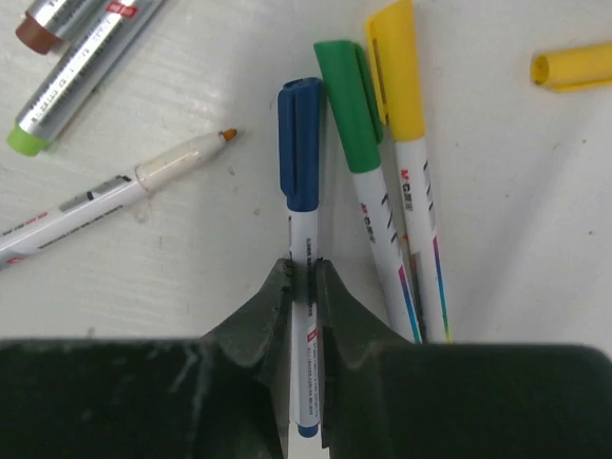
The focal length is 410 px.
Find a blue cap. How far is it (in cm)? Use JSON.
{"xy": [300, 98], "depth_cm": 12.1}
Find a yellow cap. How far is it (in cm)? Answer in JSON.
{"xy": [390, 33], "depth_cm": 11.9}
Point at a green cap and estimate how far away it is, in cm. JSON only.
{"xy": [342, 61], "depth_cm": 12.1}
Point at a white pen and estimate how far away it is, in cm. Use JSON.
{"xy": [53, 225], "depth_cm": 12.9}
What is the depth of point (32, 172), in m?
0.13
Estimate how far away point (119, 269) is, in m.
0.14
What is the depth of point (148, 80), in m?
0.12
